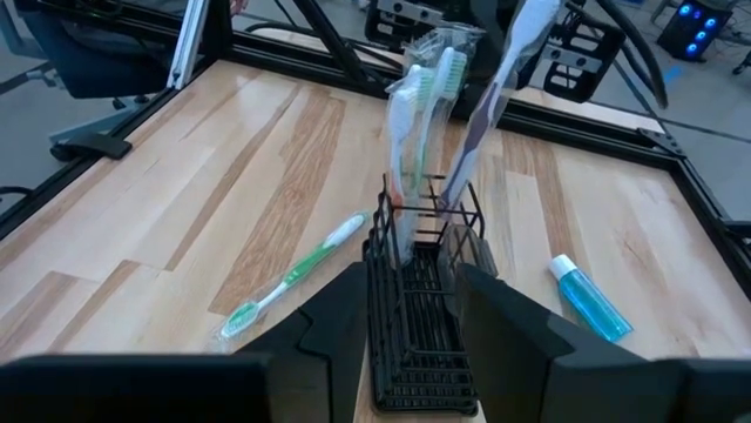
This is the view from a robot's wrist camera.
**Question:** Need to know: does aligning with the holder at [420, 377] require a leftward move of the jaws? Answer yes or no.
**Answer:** No

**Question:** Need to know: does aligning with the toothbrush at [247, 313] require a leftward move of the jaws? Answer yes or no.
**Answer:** Yes

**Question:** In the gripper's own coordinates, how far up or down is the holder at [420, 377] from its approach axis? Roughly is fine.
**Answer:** 16 cm down

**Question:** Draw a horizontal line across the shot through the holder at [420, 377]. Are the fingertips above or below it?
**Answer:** Above

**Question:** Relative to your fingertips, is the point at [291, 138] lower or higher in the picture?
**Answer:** Higher

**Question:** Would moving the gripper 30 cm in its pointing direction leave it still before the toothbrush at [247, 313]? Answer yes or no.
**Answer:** No

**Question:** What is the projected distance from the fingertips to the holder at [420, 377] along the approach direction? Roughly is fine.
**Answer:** About 13 cm

